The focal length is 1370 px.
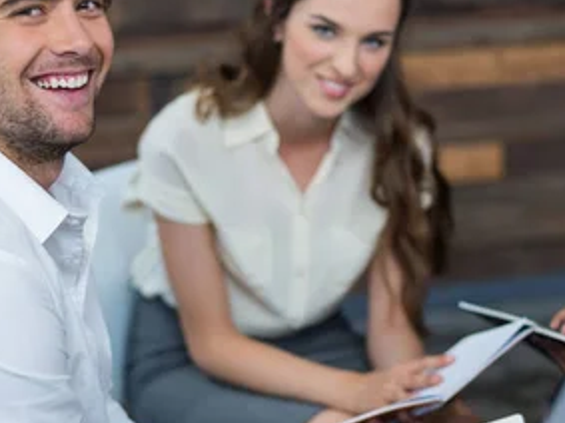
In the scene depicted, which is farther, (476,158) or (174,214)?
(476,158)

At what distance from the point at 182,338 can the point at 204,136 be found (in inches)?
15.2

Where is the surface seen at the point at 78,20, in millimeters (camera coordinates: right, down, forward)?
(-259, -243, 1769)

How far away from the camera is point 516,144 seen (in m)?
4.14

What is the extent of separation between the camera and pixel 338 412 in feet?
7.77

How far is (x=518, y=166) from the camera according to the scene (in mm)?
4174

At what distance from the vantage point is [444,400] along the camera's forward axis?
2.03 m

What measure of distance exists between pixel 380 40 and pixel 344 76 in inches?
4.3

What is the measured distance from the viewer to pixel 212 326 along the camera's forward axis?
247 cm

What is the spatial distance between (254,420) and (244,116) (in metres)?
0.57

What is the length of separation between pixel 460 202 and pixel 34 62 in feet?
8.44

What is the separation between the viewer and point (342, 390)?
240cm

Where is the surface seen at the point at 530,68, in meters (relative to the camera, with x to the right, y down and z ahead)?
(0.74, -0.43, 4.10)

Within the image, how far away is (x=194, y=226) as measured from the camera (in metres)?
2.47

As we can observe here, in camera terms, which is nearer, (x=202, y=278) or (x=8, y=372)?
(x=8, y=372)

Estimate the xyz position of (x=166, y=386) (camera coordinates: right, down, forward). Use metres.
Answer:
(-0.21, 0.32, 2.52)

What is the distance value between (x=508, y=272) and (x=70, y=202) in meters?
2.58

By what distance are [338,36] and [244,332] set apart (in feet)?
1.96

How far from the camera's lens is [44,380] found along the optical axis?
1.49 metres

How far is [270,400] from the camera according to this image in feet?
7.99

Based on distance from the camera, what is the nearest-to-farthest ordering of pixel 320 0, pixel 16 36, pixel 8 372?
1. pixel 8 372
2. pixel 16 36
3. pixel 320 0

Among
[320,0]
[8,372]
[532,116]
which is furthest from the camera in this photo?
[532,116]
